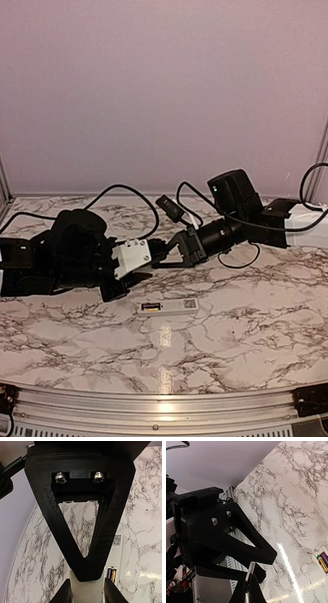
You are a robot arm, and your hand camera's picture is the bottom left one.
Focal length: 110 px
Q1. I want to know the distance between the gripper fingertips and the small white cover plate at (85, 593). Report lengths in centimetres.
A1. 1.7

